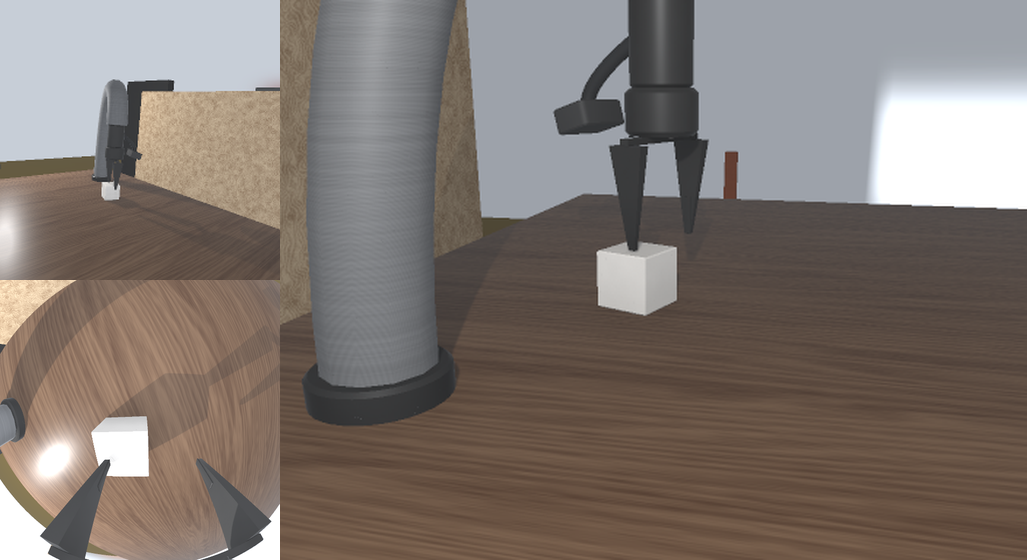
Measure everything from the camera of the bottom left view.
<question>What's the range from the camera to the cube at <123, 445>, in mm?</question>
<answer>112</answer>
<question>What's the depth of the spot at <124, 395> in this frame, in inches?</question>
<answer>5.9</answer>
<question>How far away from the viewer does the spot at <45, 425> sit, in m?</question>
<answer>0.166</answer>
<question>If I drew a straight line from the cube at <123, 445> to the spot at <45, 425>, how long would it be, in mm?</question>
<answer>150</answer>
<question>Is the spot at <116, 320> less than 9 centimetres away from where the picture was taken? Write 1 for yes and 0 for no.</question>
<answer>0</answer>
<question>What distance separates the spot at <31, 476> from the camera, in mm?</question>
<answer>210</answer>
